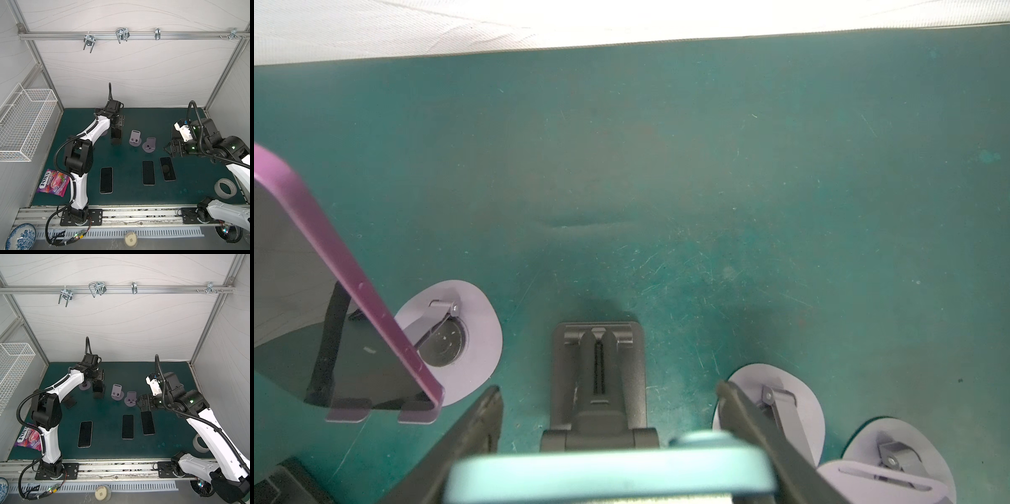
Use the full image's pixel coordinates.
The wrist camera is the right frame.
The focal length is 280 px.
Q: Identify the one nearer the gripper fingertips: the purple-edged phone at column 317, row 261 or the stand at column 599, row 378.
A: stand
